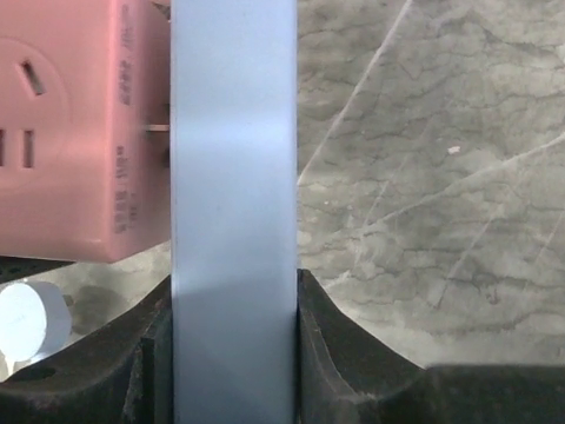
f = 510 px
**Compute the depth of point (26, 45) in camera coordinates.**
~10.0 centimeters

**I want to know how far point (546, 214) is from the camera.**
~19.7 centimeters

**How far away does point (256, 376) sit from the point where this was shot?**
~10.8 centimeters

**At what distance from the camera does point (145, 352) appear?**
~8.4 centimeters

